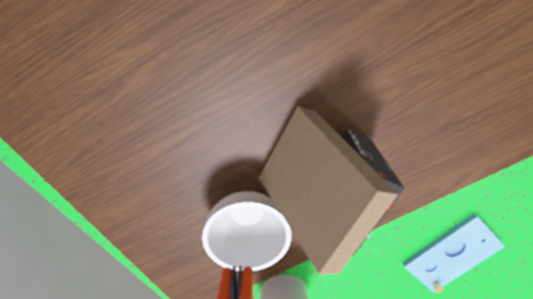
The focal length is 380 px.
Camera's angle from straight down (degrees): 27
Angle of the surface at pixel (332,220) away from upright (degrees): 23
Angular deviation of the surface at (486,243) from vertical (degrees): 90
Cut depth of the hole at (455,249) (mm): 5
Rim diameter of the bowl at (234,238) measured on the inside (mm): 83
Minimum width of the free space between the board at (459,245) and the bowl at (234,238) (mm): 181
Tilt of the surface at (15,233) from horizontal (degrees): 90
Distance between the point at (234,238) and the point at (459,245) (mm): 289
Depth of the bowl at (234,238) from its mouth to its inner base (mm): 46
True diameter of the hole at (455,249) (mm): 28
